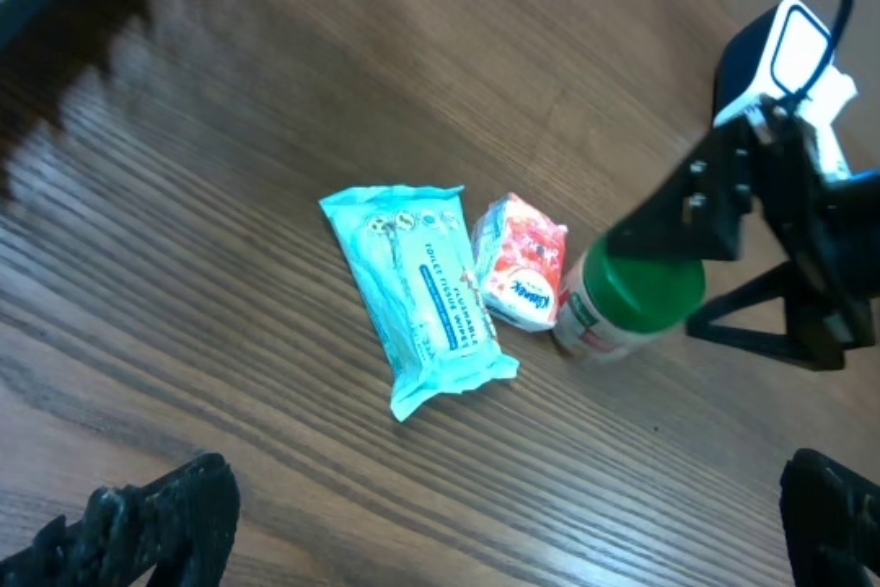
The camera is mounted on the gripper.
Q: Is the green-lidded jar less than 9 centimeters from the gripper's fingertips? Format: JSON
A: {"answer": false}
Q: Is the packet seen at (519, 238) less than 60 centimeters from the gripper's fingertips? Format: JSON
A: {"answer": true}
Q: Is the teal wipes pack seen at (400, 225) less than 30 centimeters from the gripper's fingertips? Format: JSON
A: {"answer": true}
